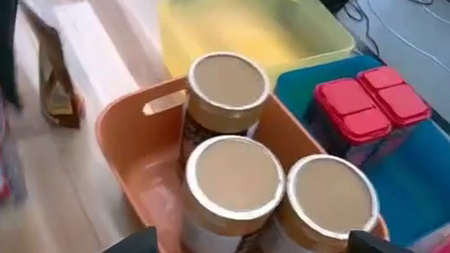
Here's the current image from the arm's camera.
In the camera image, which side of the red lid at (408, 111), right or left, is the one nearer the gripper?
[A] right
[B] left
B
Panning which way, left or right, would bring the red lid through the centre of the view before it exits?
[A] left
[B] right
B
